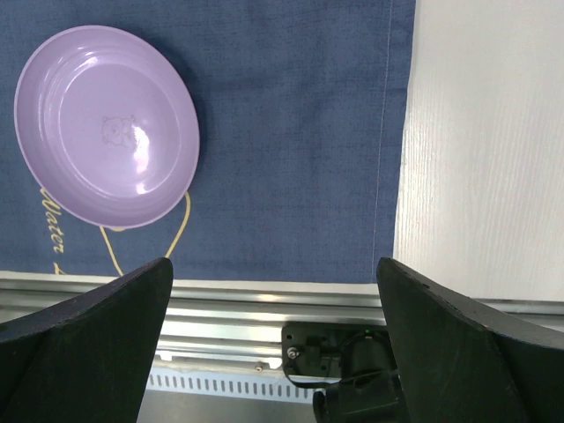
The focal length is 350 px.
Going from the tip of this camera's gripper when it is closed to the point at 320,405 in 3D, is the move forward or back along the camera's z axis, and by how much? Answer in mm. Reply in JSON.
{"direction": "forward", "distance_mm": 151}

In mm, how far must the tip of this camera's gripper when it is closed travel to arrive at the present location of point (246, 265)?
250

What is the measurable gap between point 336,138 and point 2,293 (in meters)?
0.479

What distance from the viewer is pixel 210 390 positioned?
0.454 meters

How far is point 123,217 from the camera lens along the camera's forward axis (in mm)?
379

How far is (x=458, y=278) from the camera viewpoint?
1.206 ft

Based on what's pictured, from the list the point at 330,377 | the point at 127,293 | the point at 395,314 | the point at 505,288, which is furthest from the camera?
the point at 330,377

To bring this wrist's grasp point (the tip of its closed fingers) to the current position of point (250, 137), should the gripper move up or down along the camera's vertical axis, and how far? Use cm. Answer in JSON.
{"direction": "up", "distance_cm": 9.9}

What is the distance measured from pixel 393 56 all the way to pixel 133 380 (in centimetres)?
31.8

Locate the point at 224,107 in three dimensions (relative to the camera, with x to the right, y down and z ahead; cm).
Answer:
(-5.8, -10.6, 34.5)

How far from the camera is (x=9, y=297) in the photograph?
0.458 m

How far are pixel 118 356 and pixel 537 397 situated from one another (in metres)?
0.100

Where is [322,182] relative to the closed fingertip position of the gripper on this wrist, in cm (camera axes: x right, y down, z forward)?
(4.6, -5.3, 20.5)

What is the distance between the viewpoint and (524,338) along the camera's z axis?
0.216 ft

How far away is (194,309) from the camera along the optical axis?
1.393 feet

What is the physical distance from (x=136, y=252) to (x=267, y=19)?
0.290 meters

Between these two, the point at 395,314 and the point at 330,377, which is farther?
the point at 330,377

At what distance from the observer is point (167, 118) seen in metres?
0.353

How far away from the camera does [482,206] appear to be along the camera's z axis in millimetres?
342

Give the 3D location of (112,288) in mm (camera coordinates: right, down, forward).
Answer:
(-51, 22, 103)

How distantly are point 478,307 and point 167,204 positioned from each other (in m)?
0.322

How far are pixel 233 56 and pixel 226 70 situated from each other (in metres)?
0.014

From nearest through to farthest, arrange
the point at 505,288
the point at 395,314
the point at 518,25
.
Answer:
the point at 395,314 < the point at 518,25 < the point at 505,288

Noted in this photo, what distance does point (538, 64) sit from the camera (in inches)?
11.85

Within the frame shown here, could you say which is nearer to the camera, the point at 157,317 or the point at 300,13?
the point at 157,317

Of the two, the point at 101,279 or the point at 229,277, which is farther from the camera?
the point at 101,279

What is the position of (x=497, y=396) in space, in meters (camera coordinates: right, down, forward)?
(0.043, 0.036, 0.068)
